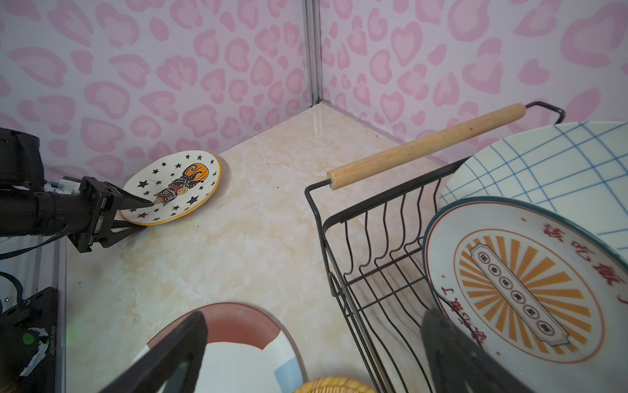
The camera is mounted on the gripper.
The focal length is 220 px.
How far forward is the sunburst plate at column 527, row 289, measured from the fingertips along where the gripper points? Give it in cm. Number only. 8.9
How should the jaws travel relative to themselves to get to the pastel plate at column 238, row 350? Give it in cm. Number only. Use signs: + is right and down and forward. -9.7, 21.7, 11.7
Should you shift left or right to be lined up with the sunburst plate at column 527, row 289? right
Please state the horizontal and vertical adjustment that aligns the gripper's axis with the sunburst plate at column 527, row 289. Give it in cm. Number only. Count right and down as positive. 21.0, 8.2
